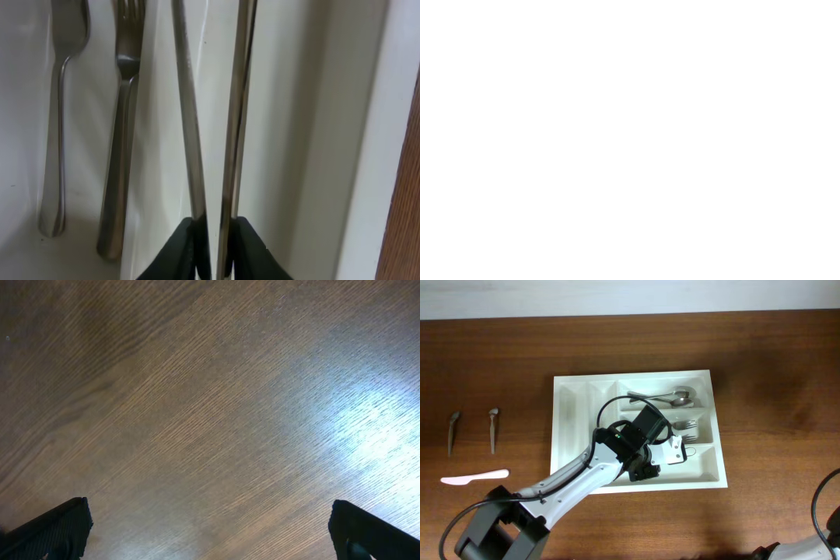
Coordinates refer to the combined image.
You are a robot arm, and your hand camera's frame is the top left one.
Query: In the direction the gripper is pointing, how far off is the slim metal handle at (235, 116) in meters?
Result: 0.075 meters
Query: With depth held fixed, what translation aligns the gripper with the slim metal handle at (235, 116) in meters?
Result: right 0.012 meters / up 0.017 meters
